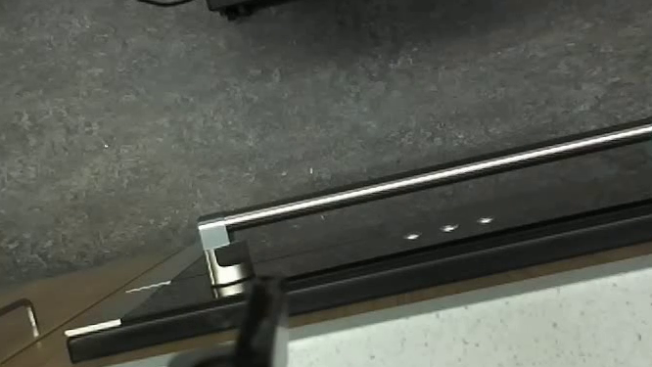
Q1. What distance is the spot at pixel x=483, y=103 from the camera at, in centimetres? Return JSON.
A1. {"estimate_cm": 122.6}

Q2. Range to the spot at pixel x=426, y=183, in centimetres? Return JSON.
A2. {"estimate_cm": 64.4}

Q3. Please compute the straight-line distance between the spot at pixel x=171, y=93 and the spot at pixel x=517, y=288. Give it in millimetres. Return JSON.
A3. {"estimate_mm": 1016}

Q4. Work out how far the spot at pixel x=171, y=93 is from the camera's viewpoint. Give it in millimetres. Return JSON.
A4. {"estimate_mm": 1280}

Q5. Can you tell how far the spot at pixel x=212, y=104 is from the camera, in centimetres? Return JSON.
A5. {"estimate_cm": 127.4}

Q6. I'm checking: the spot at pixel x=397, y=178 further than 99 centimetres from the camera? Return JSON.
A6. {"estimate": false}

